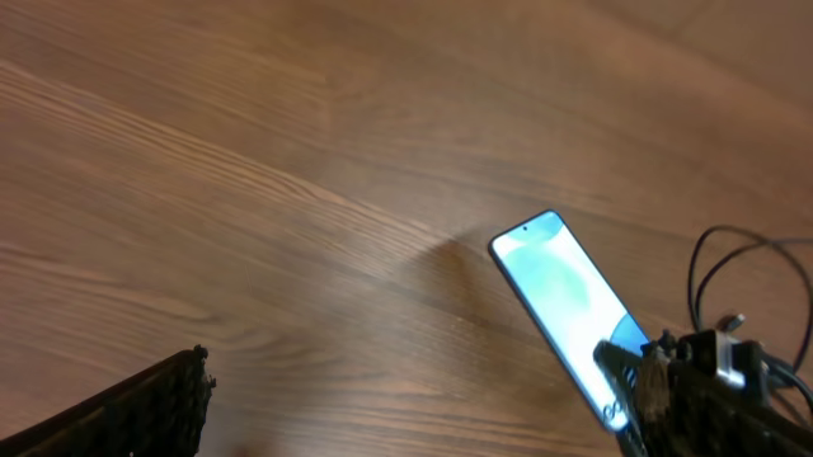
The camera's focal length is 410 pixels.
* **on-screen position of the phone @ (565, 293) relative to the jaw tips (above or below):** above
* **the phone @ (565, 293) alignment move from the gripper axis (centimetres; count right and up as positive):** (+11.9, -10.7)
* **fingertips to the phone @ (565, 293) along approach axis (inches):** 7.3
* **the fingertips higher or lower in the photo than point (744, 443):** higher
